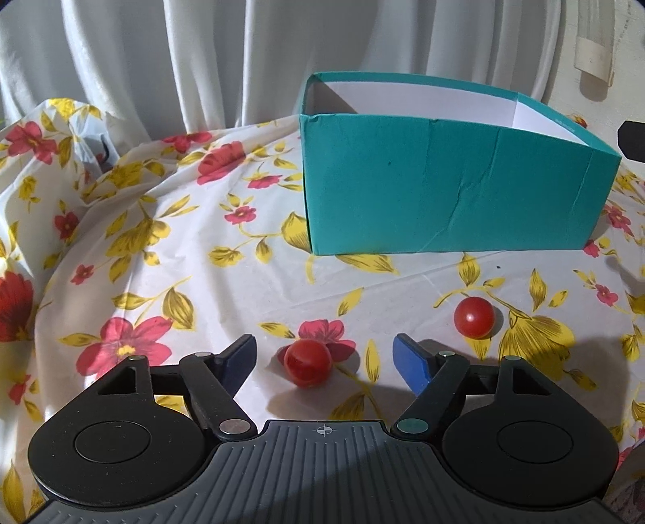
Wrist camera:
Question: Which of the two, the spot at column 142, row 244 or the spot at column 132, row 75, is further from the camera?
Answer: The spot at column 132, row 75

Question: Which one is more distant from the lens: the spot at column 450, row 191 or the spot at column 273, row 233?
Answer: The spot at column 273, row 233

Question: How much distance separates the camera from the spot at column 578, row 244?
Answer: About 22.2 centimetres

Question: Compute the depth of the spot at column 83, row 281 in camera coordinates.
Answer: About 22.4 centimetres

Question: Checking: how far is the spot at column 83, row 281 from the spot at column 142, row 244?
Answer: About 7.4 centimetres

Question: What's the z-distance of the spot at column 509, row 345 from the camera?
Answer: About 16.5 centimetres

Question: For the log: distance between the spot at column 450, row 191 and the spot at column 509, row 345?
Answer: About 11.1 centimetres

